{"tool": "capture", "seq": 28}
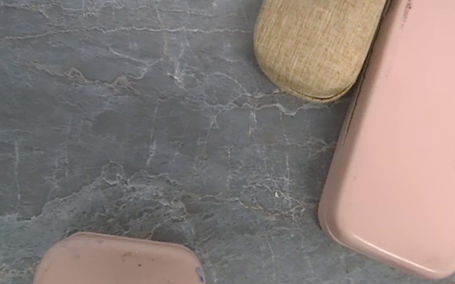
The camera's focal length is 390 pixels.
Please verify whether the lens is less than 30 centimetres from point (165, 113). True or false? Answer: true
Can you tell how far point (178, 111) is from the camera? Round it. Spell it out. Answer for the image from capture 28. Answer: twenty-one centimetres
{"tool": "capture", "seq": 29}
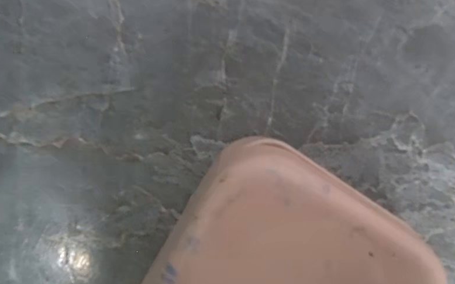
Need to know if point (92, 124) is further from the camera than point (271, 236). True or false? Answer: true
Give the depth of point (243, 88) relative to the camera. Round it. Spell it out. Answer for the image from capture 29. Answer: eleven centimetres
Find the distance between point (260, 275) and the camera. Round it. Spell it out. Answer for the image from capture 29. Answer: nine centimetres
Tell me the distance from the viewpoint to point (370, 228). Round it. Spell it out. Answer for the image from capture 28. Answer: eighteen centimetres
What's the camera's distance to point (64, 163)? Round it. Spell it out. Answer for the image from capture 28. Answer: twenty centimetres
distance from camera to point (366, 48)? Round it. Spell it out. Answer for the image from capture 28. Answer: twenty centimetres
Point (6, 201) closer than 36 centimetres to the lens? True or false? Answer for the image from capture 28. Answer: true
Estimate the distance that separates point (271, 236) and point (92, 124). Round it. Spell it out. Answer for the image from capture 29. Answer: six centimetres
